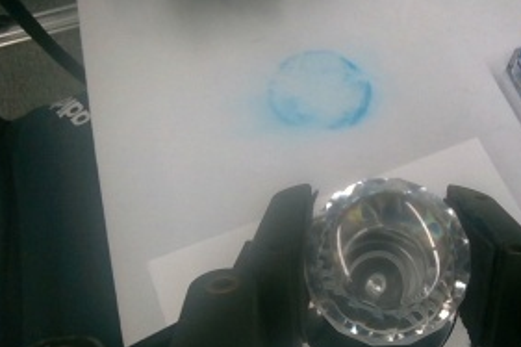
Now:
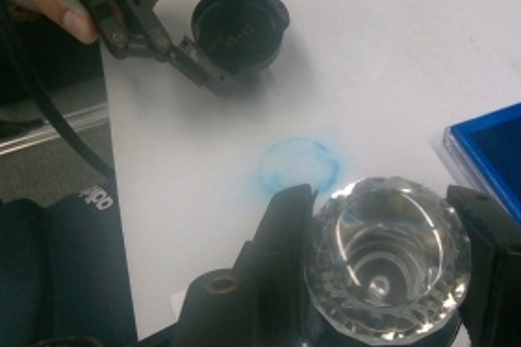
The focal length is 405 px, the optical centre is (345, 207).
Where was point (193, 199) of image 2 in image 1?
[186, 123]
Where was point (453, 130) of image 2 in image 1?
out of view
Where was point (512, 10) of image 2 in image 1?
out of view
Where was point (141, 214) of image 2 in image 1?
[120, 138]
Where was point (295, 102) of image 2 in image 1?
[318, 3]
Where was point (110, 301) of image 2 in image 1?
[87, 240]
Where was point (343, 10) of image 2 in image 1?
out of view
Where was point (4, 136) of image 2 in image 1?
out of view
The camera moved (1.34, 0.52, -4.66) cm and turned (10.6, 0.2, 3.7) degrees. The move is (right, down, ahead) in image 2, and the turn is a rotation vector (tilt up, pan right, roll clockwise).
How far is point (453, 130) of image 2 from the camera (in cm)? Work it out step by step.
Match in image 1: out of view, so can't triangulate
Depth by eye ≈ 23.4 cm
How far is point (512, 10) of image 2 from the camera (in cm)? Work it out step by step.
Match in image 1: out of view, so can't triangulate
Depth by eye ≈ 31.6 cm
